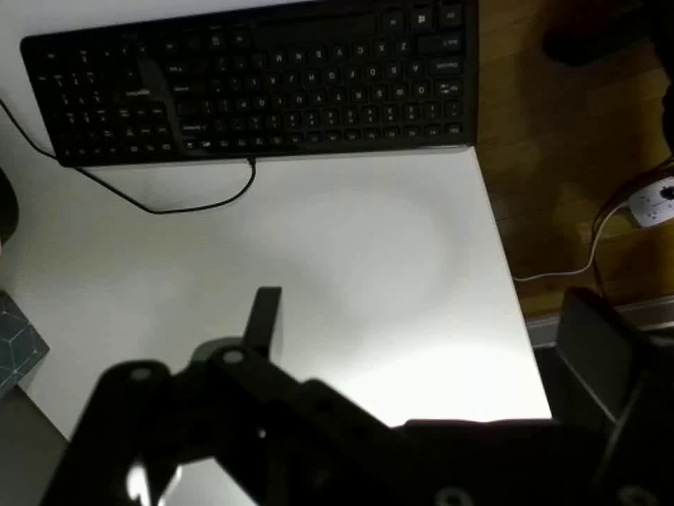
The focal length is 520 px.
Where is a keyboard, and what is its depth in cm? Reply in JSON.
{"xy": [340, 76], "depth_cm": 46.9}
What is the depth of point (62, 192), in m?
0.630
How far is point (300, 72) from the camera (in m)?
0.475
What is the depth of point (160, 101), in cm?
52.0
